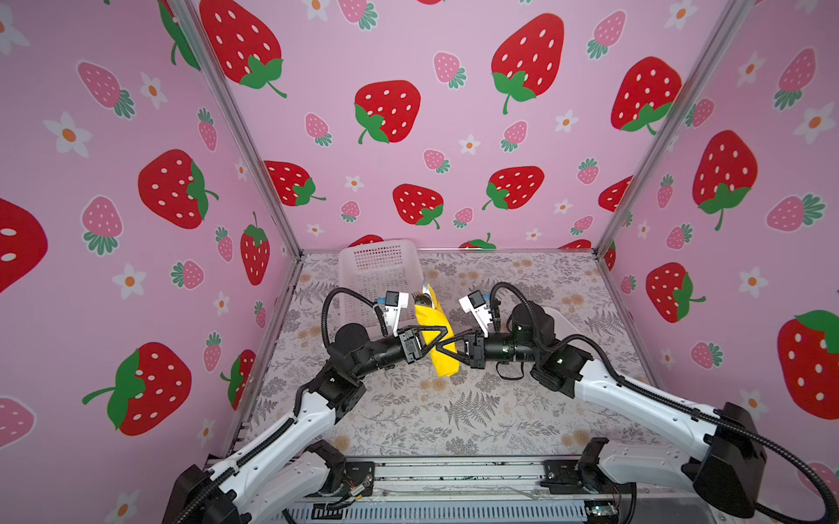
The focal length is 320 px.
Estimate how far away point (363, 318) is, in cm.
104.7
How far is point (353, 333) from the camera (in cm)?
56.2
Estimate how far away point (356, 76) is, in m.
0.825
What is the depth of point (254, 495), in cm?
44.6
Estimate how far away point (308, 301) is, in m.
1.097
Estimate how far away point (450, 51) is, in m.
0.788
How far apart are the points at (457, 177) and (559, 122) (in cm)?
33.3
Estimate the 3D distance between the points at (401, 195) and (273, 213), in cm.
44.3
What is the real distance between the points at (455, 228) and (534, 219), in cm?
29.0
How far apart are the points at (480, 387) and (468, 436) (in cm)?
13.7
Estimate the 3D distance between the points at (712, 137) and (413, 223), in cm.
86.5
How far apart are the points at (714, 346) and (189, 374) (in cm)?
123.7
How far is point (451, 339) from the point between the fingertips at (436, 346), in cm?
3.6
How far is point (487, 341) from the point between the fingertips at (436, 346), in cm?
10.9
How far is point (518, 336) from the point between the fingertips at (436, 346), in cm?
17.7
